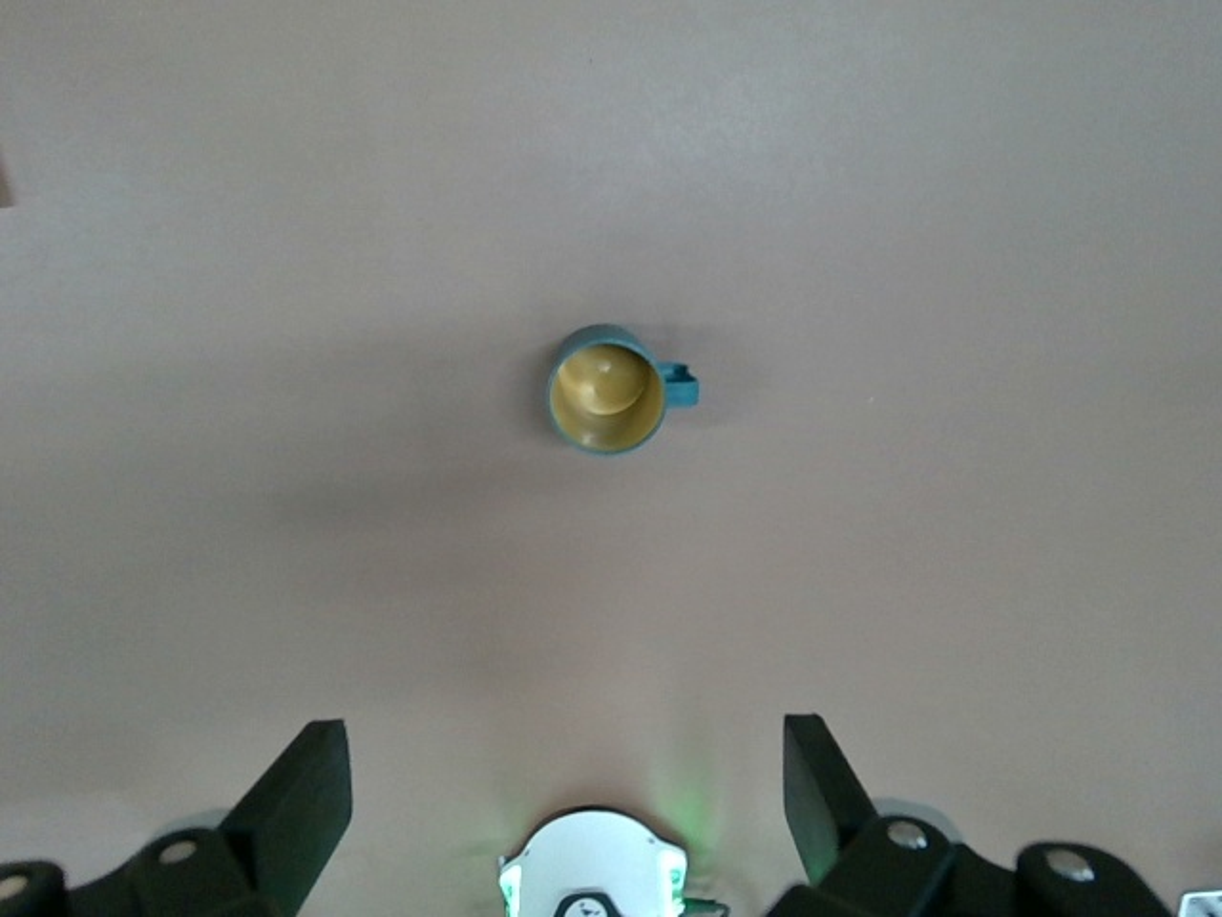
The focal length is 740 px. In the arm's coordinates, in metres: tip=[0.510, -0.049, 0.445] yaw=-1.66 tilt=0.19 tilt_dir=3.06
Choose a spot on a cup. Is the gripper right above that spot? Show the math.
Cup: at (613, 392)
Going straight down, the gripper lands at: (593, 370)
Offset right in the picture ≈ 0.015 m
Offset up in the picture ≈ -0.019 m
Picture right, in the arm's axes = (cos(yaw), sin(yaw)) = (cos(-1.66), sin(-1.66)) = (-0.089, -0.996)
Picture up, in the arm's axes = (-sin(yaw), cos(yaw)) = (0.996, -0.089)
Move = offset right × picture right + offset up × picture up = 0.015 × (-0.089, -0.996) + (-0.019) × (0.996, -0.089) = (-0.020, -0.013) m
Target = tip + move = (0.510, -0.049) + (-0.020, -0.013) = (0.490, -0.062) m
Distance to move = √((-0.020)² + (-0.013)²) = 0.024 m
Lined up (within 0.02 m)? 0.024 ≥ 0.02, so no
